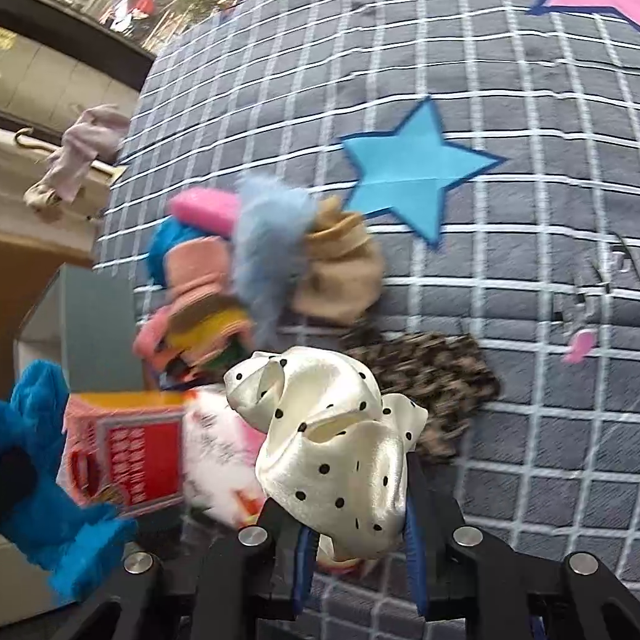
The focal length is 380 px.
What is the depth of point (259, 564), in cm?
7.4
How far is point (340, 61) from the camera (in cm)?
27.8
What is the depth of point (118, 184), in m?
0.414
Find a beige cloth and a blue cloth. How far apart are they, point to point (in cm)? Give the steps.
Beige cloth: at (338, 288), depth ≈ 23.9 cm
Blue cloth: at (173, 232), depth ≈ 28.9 cm
Difference across the image ≈ 16.3 cm
Depth difference = 28.9 - 23.9 = 5.0 cm
Distance = √(difference across the image² + depth difference²) = √(16.3² + 5.0²) = 17.0 cm
